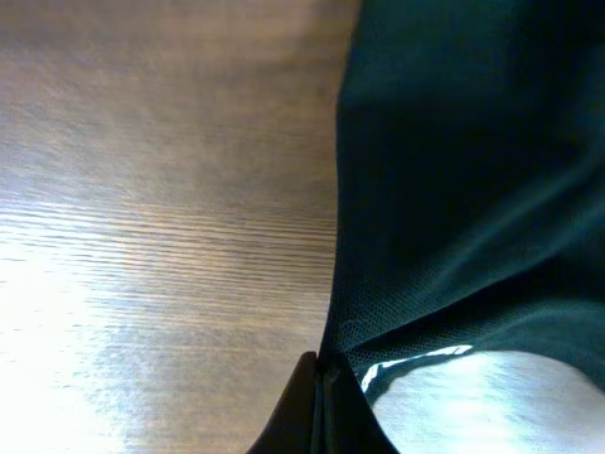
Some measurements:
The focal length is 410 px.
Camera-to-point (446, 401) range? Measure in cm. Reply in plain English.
18.3 cm or so.
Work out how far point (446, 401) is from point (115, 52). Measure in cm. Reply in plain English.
Looks like 19.1 cm.
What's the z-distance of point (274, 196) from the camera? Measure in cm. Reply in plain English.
It's about 14.9 cm away.
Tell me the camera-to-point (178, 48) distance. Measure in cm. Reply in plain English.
Maybe 13.2 cm.
